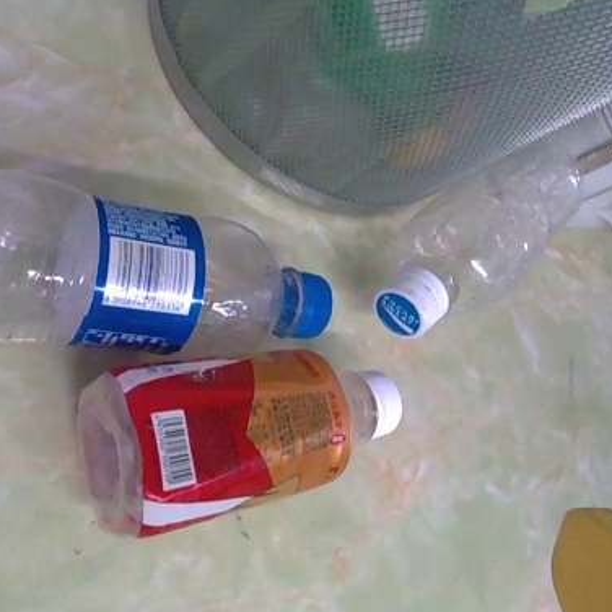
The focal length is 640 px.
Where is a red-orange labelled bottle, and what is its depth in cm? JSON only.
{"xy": [228, 437], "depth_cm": 22.0}
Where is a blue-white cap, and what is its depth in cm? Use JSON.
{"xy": [415, 301], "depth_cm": 29.8}
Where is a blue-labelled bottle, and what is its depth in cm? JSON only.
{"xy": [132, 275], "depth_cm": 22.4}
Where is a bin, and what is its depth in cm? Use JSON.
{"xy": [424, 56], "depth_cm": 23.1}
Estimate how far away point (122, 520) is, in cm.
21.4
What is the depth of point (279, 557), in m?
0.278
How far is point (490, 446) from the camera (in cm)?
35.3
